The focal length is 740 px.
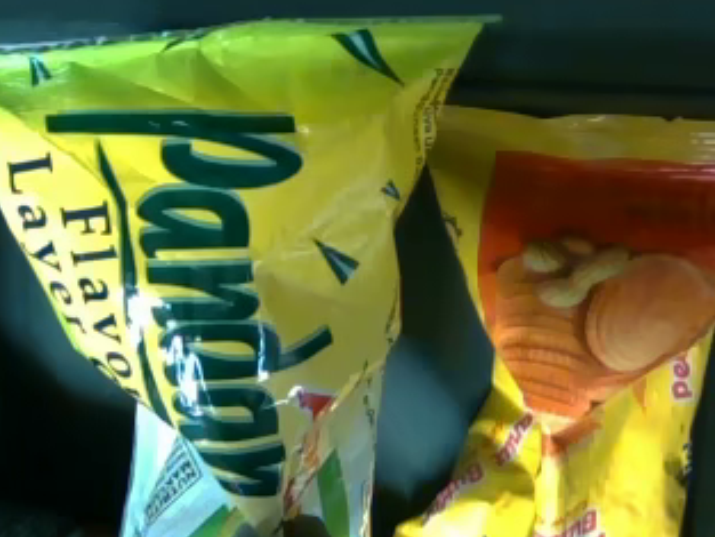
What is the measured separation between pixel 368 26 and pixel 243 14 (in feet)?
0.115

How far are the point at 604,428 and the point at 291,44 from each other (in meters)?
0.103

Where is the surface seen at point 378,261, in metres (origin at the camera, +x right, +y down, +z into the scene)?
(0.002, -0.001, 0.078)

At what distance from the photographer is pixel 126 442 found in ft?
0.651

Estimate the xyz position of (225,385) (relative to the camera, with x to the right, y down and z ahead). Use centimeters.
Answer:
(-1.3, 1.1, 7.2)

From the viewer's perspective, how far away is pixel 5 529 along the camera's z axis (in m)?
0.168

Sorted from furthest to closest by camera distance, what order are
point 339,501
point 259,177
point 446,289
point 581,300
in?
point 446,289 → point 581,300 → point 339,501 → point 259,177

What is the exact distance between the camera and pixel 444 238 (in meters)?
0.178

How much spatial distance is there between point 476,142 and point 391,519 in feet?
0.342

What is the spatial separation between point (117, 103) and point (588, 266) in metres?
0.091

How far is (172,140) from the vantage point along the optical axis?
6.5cm

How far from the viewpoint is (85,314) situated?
0.235 ft

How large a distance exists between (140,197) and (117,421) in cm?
14.8

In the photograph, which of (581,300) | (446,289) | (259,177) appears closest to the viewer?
(259,177)

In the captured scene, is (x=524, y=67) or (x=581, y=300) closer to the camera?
(x=524, y=67)

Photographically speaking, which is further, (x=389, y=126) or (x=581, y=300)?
(x=581, y=300)

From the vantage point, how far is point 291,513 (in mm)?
79

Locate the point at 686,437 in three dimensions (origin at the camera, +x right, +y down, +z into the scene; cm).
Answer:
(6.5, 3.4, 15.4)

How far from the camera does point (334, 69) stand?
0.069m

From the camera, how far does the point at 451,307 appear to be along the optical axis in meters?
0.180

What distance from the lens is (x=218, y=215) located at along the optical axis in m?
0.067

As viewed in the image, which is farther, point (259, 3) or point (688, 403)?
point (688, 403)

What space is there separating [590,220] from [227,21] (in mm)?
69
